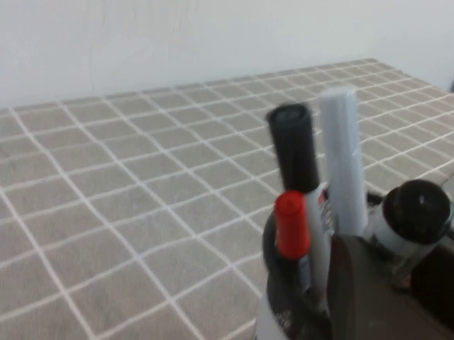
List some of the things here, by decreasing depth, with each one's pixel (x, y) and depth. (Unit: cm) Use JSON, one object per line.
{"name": "white marker", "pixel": [338, 108], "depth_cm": 16.2}
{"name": "black pen holder cup", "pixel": [296, 316], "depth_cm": 14.1}
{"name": "black capped marker", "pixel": [290, 125], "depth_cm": 13.5}

